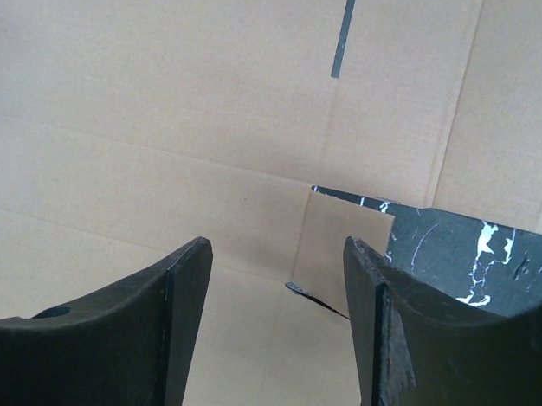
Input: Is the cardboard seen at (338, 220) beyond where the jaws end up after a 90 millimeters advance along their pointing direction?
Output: No
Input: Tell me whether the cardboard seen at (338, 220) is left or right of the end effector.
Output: The answer is right.
